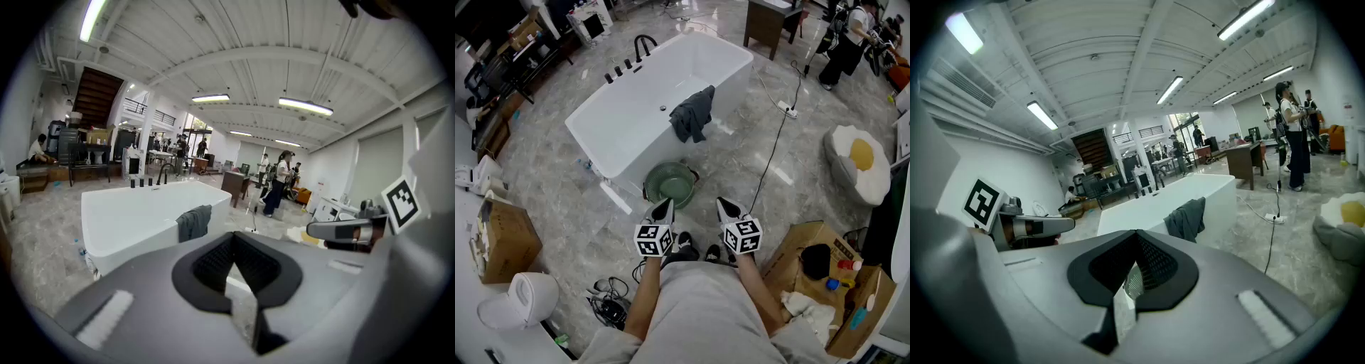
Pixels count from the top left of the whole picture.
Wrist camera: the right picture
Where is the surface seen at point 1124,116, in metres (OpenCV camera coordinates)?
(-0.475, -2.082, 3.455)

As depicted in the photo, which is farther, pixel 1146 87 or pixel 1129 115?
pixel 1129 115

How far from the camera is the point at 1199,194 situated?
53.52 inches

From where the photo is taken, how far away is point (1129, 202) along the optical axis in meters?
1.301

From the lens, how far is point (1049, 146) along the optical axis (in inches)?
117.57

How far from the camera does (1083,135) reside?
11.772ft

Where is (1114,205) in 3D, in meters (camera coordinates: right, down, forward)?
(-0.691, 0.852, 3.052)

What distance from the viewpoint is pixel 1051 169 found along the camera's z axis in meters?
3.552

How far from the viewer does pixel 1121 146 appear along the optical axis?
503.8 centimetres

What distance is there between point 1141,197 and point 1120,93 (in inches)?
102.74

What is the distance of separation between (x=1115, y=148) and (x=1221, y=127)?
559.3cm

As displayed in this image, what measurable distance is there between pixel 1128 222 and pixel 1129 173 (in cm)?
273.7

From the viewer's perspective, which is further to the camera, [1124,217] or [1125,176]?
[1125,176]

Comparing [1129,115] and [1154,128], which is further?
[1154,128]

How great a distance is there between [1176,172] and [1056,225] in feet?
13.085

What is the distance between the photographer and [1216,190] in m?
0.812

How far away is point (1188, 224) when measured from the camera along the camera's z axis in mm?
683
